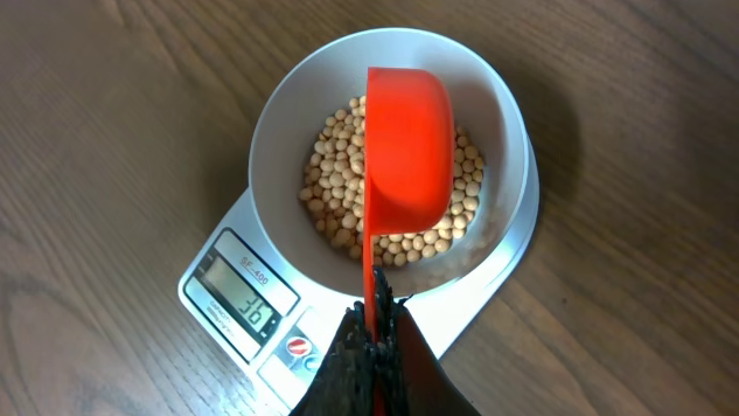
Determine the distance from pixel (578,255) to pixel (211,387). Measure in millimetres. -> About 243 millimetres.
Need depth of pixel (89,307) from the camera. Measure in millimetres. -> About 275 millimetres.
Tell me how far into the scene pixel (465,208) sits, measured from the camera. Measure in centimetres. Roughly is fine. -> About 19 centimetres.
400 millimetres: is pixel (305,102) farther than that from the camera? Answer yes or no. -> No.
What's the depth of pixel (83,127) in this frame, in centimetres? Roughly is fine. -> About 30 centimetres.
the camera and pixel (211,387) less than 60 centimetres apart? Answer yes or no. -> Yes.
